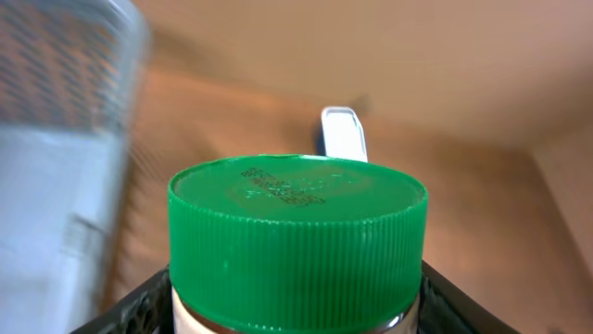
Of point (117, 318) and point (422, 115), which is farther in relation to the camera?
point (422, 115)

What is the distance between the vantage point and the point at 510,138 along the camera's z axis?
0.853 meters

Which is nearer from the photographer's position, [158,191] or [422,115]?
[158,191]

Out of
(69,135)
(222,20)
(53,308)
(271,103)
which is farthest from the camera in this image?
(271,103)

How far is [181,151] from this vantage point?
0.563 m

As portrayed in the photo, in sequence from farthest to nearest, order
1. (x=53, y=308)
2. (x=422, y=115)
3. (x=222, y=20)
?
(x=422, y=115)
(x=222, y=20)
(x=53, y=308)

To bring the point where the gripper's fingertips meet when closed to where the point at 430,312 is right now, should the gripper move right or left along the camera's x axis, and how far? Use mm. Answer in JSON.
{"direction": "right", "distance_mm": 32}

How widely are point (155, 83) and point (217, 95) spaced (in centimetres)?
12.4

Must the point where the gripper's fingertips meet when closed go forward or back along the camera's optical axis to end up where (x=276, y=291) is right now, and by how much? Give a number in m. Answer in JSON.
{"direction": "back", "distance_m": 0.037}

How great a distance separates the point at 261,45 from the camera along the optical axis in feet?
1.858

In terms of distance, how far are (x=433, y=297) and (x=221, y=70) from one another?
625 millimetres

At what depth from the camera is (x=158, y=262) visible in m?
0.462

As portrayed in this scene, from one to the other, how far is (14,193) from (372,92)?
654 millimetres

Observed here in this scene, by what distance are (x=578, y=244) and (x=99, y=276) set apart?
1165 millimetres

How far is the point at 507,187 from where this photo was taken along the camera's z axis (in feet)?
2.825

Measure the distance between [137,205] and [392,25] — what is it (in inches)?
20.97

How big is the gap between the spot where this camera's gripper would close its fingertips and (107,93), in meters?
0.407

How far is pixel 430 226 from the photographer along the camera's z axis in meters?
0.687

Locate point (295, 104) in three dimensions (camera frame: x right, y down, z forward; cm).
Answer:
(-0.6, -15.0, 71.5)

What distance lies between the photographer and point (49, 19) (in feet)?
0.987

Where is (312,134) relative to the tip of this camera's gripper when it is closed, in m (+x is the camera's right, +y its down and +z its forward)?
(0.035, -0.112, 0.601)

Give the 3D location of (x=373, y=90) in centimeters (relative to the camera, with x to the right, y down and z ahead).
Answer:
(17.0, -17.3, 67.3)

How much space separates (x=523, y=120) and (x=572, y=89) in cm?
11.9

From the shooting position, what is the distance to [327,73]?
629 millimetres

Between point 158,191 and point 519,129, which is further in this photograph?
point 519,129

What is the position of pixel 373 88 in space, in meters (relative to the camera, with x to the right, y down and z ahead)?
(0.169, -0.176, 0.670)

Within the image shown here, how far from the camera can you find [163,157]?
544mm
